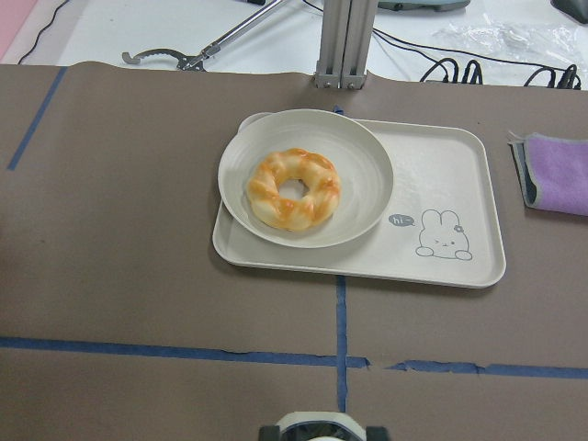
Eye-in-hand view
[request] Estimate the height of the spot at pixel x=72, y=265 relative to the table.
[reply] It's 0.0 inches up.
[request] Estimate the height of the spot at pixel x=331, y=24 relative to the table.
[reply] It's 3.9 inches up.
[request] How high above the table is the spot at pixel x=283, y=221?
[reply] Its height is 1.0 inches.
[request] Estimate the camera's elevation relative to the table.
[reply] The camera is at 15.9 inches.
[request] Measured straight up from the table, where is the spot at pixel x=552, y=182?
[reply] It's 0.6 inches up.
